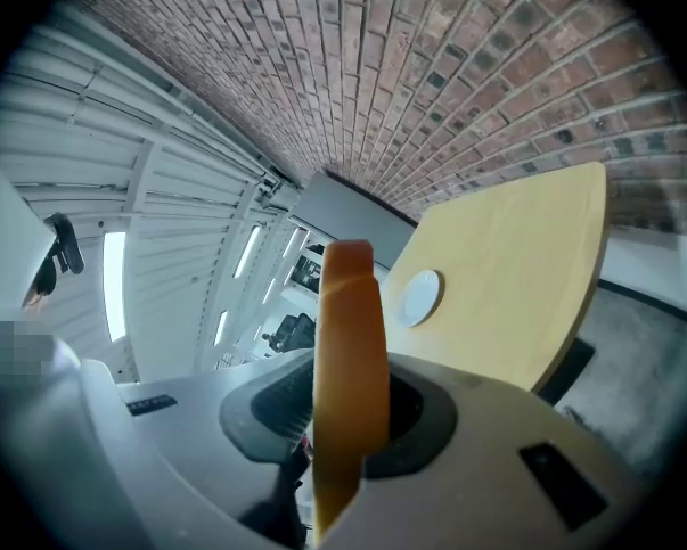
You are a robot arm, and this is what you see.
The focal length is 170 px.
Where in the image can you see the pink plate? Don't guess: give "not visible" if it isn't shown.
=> not visible
Depth estimate for the surface at [341, 169], please. Give it in feet. Number only.
=> 4.4
Of the surface at [405, 295] and the surface at [190, 203], is the latter farther from the camera? (Y/N)
=> Y
Say the depth of the plate. Give it in feet. Number only. Don't guess: give "not visible" if it isn't shown.
=> 1.3
